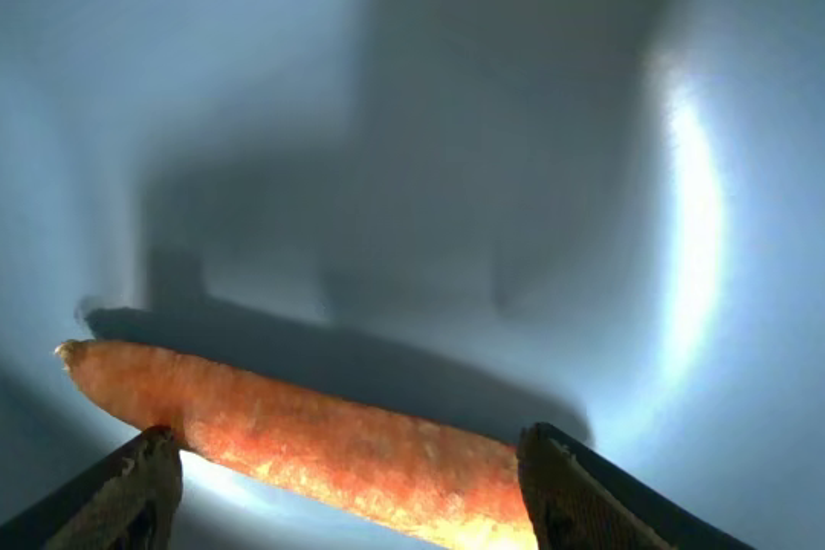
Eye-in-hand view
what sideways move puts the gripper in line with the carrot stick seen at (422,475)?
1.6 centimetres to the right, more or less.
